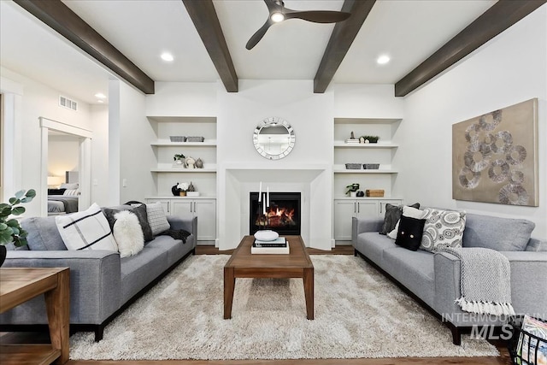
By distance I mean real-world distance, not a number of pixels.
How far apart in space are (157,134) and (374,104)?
391 cm

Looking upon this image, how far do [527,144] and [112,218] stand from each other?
3.82 meters

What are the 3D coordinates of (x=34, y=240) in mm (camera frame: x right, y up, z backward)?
(-1774, -432, -1938)

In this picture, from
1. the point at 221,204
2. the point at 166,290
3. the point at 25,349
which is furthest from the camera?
the point at 221,204

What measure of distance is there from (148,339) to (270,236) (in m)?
1.33

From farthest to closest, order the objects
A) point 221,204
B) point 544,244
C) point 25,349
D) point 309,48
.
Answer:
point 221,204 → point 309,48 → point 544,244 → point 25,349

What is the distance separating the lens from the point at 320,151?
4332 millimetres

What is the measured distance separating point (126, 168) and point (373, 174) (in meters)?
4.18

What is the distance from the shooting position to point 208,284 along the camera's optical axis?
2760 millimetres

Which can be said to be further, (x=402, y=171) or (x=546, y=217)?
(x=402, y=171)

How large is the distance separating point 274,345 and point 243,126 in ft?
10.9

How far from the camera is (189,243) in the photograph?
3.46 metres

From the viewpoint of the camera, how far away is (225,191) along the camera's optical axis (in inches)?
168

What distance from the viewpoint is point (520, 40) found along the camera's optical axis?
2.36m

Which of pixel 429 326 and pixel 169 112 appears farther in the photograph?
pixel 169 112

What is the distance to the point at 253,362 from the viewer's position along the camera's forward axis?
161 cm

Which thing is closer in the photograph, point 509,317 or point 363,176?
point 509,317

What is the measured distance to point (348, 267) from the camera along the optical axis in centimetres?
330

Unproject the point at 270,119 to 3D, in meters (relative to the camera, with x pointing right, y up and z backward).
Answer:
(-0.05, 1.05, -4.32)

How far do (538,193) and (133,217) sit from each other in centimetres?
365

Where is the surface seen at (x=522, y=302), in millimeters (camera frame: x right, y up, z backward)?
(1675, -804, -1755)

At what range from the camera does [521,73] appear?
7.71 ft

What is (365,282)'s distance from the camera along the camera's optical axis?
283 cm
